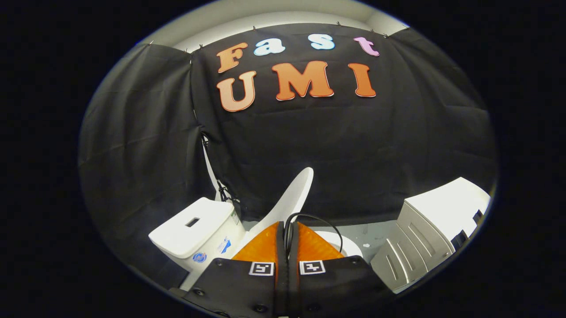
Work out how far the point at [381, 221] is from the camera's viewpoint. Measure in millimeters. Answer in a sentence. The point at [381, 221] has a depth from the camera of 1038 mm.
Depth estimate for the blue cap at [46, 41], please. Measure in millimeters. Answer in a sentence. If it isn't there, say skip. skip
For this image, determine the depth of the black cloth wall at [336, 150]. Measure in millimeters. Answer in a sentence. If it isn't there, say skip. The scene depth at the black cloth wall at [336, 150] is 994 mm.
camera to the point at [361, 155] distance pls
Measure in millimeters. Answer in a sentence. The point at [361, 155] sits 956 mm from the camera.
